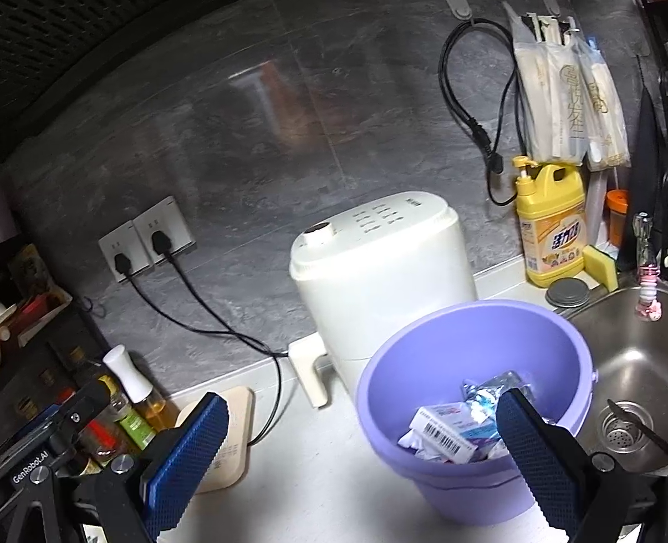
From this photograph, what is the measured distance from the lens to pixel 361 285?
33.5 centimetres

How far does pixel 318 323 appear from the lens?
0.384 meters

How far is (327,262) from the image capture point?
1.106 ft

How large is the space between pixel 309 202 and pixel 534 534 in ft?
1.769

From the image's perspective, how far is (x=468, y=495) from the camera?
0.657 ft

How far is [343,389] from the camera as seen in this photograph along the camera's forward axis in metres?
0.545

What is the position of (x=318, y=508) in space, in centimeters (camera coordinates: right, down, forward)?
(-2.5, 29.1, 34.8)

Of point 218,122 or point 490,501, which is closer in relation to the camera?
point 490,501

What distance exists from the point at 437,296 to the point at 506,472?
0.209 meters

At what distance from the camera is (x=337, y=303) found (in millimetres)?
347

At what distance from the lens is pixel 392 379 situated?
0.314m

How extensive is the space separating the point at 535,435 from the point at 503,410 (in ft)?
0.081

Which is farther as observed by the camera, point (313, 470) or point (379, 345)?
point (313, 470)

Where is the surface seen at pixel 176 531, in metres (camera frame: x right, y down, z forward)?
(-0.249, 0.380, 0.359)

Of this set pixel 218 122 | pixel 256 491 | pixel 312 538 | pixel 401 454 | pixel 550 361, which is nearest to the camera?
pixel 401 454

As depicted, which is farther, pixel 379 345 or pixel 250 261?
pixel 250 261

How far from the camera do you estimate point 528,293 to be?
0.561m

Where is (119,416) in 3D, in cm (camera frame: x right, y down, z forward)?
(-40.5, 25.6, 49.9)

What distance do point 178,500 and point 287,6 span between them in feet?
1.980

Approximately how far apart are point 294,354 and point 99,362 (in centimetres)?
41.8

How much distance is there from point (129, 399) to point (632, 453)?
89.9 centimetres

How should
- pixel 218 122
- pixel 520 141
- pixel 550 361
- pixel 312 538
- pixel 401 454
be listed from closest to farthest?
pixel 401 454, pixel 550 361, pixel 312 538, pixel 218 122, pixel 520 141

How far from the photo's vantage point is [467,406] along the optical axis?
334 mm
